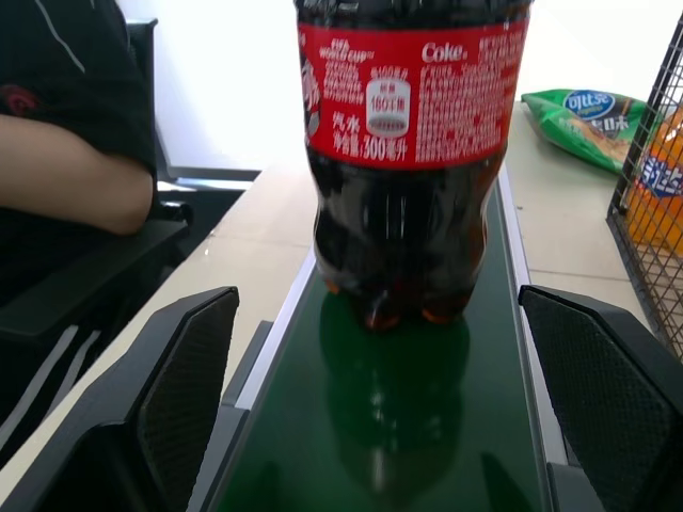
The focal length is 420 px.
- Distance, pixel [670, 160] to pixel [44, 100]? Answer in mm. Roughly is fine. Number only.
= 517
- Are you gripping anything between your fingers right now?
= No, your fingers are open and not holding anything.
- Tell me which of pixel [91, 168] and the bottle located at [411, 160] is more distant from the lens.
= pixel [91, 168]
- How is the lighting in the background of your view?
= The background is very bright, with the white area behind the scene looking washed out.
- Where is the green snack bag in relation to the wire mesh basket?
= The green snack bag is lying next to the wire mesh basket, to its left and a bit behind it.
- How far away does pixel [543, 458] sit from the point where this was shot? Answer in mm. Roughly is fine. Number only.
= 110
